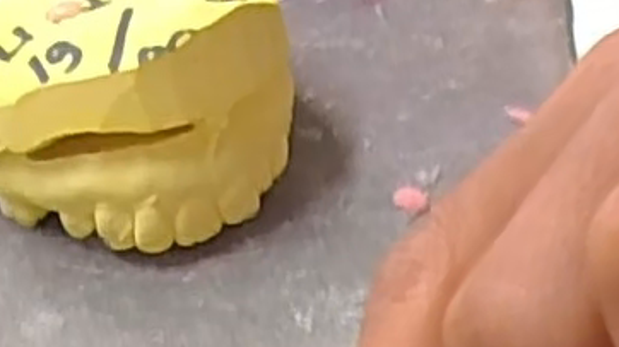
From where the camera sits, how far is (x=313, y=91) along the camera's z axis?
22.4 cm

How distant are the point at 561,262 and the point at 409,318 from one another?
0.020 metres

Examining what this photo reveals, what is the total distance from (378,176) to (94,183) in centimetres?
5.4

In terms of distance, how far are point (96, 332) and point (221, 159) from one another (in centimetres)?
3.5

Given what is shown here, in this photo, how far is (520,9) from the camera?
0.817 feet

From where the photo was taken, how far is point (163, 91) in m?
0.176

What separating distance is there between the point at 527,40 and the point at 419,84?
0.030m

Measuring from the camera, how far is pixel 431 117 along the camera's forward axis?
218 millimetres

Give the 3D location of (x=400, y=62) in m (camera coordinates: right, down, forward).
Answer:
(0.019, -0.023, 0.232)

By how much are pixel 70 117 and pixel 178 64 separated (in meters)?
0.019

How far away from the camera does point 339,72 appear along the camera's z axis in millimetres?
230

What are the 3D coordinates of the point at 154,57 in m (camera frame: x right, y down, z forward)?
(-0.025, -0.019, 0.177)

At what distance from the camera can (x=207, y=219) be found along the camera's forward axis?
18.7cm

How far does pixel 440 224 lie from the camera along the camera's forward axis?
0.418ft

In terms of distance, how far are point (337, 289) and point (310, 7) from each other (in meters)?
0.085

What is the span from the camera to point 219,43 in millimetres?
183

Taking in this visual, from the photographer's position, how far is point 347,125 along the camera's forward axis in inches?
8.55

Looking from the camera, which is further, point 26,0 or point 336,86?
point 336,86

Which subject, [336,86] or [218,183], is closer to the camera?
[218,183]

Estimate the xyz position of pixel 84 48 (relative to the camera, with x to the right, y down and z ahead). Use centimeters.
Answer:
(-3.7, -2.0, 17.9)

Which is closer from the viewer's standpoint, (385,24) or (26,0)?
(26,0)
